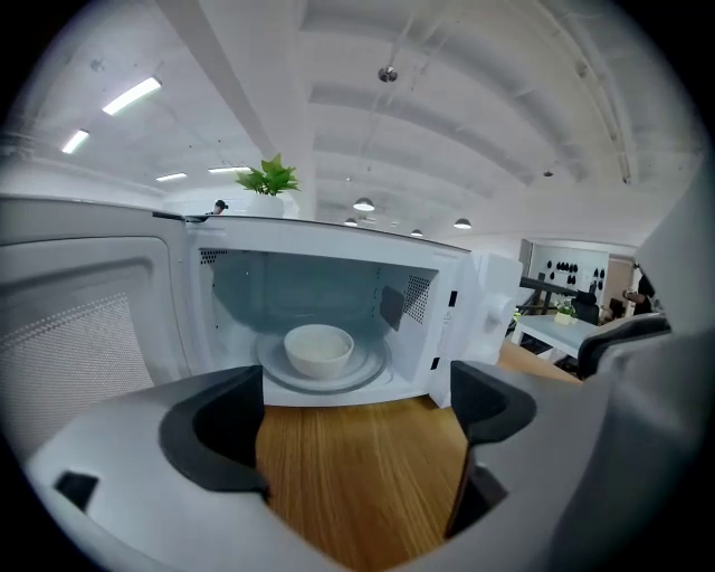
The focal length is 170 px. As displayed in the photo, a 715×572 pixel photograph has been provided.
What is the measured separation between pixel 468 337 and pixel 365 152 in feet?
14.477

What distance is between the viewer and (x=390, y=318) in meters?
0.337

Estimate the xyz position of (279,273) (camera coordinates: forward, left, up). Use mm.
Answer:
(391, 194, 35)

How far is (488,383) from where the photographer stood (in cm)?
6.5

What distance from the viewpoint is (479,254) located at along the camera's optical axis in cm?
18.6

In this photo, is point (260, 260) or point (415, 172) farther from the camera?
point (415, 172)

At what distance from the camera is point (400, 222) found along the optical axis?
5.636m

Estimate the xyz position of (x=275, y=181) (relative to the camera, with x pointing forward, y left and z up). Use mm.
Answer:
(211, 124, 157)

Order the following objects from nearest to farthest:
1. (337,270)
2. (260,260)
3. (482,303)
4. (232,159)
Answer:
(482,303) → (260,260) → (337,270) → (232,159)

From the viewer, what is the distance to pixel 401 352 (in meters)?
0.275

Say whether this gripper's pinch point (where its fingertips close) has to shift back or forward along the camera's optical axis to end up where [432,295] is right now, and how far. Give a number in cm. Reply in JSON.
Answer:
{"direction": "forward", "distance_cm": 10.3}

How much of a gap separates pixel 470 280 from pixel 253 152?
440.0 cm

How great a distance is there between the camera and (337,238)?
0.164 metres

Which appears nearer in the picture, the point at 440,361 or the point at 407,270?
the point at 440,361

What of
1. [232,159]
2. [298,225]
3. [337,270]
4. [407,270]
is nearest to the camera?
[298,225]

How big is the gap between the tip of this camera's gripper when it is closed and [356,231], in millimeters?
124

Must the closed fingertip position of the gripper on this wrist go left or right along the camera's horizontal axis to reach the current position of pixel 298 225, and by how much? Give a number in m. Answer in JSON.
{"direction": "left", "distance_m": 0.066}

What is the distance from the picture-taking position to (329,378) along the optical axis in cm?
21.6

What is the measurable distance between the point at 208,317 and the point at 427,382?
12.78 inches

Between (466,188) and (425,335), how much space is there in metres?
5.480

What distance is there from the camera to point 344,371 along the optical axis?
0.246m

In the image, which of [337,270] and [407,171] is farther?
[407,171]

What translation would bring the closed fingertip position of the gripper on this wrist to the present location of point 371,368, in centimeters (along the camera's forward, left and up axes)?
(15.1, -1.3, -8.0)

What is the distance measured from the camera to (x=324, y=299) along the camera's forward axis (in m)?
0.440

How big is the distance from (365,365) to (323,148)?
4.503 meters

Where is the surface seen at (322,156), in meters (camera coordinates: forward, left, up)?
(3.470, 0.893, 3.190)

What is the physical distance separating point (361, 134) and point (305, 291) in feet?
12.890
